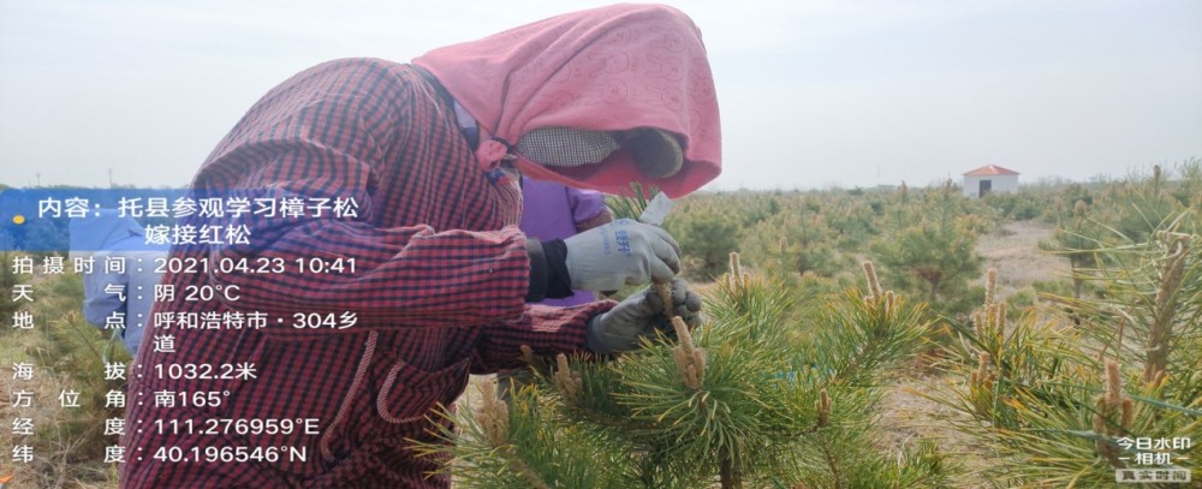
What's the camera depth reading for the gray work glove at <641, 318>?
Options: 7880 millimeters | 2220 millimeters | 4182 millimeters | 1178 millimeters
1178 millimeters
Find the distance between the white work glove at <620, 256> and the camera.
Options: 1020 millimeters | 1852 millimeters
1020 millimeters
How far back from the lens is the pine bud at <688, 357>?
Options: 951 millimeters | 466 millimeters | 112 millimeters | 229 millimeters
951 millimeters
What is the distance between the camera and pixel <561, 69>?
Options: 1172 millimeters | 743 millimeters
1172 millimeters
